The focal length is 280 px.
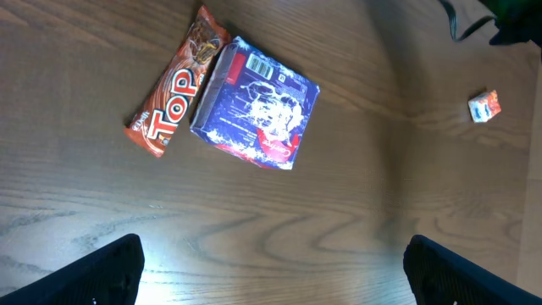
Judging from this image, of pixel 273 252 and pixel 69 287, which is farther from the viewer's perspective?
pixel 273 252

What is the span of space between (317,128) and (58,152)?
1.077 ft

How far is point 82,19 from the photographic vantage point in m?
0.286

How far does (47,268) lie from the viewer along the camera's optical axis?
283 mm

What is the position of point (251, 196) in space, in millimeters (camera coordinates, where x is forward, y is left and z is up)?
(384, 31, -61)

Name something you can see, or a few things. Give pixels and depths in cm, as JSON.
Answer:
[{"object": "orange Top candy bar", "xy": [174, 89], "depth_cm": 31.4}, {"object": "purple snack pack", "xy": [253, 107], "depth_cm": 31.6}]

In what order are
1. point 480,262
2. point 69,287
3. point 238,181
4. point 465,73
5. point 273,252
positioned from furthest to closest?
point 480,262 > point 465,73 > point 273,252 > point 238,181 > point 69,287

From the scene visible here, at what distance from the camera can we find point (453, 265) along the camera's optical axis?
0.070 meters

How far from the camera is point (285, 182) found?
1.337ft

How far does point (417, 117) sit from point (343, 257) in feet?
0.993

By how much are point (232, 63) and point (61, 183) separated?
0.724 ft

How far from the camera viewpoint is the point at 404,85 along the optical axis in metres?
0.515

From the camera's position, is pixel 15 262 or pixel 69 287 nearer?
pixel 69 287

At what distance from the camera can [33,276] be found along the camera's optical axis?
27.9 centimetres

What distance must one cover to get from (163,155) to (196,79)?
0.324 ft

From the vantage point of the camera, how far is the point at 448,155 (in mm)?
588

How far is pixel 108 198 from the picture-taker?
0.306 m

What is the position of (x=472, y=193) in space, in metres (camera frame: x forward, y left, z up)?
(0.639, -0.468, -0.095)
